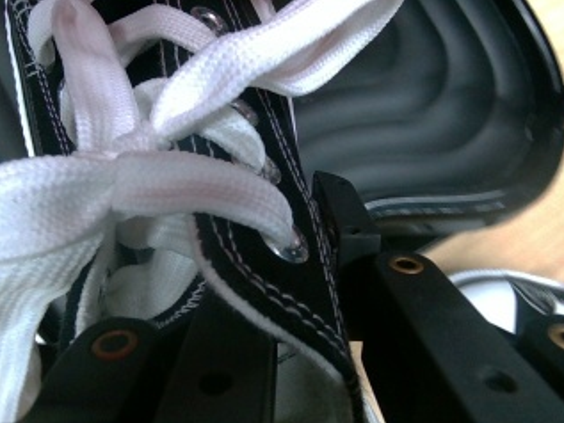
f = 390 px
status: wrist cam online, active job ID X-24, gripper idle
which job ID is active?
X-24
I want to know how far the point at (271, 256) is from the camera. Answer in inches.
Approximately 2.9 in.
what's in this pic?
A close-up of a black canvas sneaker with white laces, with black gripper fingers at the bottom of the view.
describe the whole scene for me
A black sneaker with thick white laces and metal eyelets fills the left side, seen very close up. Black gripper parts with round fastener holes reach in from the bottom edge. Behind it are a shiny black molded surface with curved ridges, a light wood-toned surface and part of a white and dark item at the right.
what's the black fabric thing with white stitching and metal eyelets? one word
Sneaker
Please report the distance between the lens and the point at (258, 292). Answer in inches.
Approximately 2.7 in.
